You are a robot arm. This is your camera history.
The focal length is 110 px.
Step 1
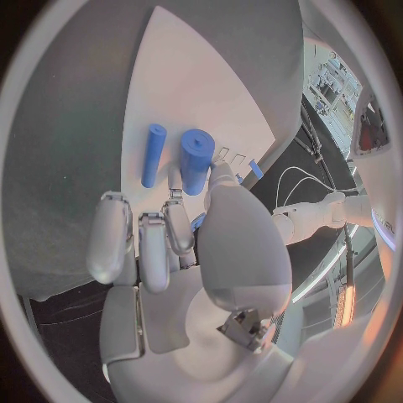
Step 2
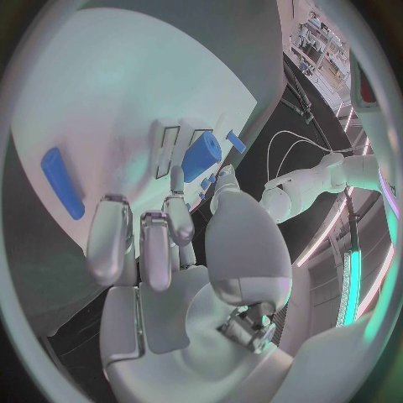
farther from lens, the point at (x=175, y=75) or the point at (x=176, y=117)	The point at (x=176, y=117)
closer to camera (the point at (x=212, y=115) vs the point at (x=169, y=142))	The point at (x=169, y=142)
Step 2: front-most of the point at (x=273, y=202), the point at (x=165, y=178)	The point at (x=165, y=178)
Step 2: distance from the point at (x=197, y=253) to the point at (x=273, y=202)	80.4 cm
